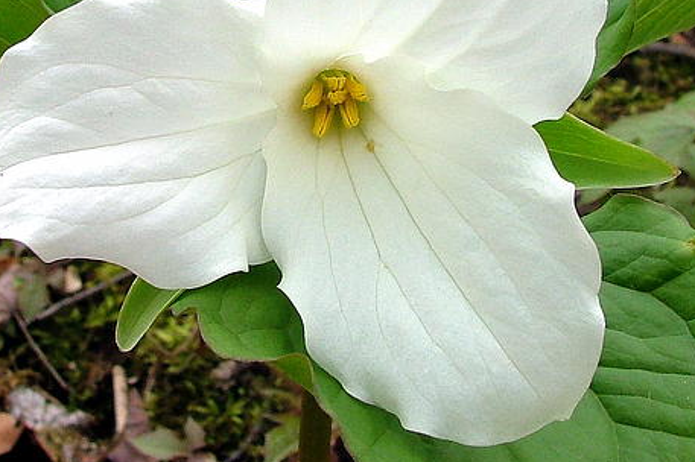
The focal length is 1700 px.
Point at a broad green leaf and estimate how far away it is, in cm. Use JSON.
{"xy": [625, 423], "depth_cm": 25.4}
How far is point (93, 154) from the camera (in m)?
0.233
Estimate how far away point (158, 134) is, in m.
0.238
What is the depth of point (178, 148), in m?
0.240
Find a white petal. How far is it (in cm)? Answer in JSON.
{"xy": [437, 262], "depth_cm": 24.3}
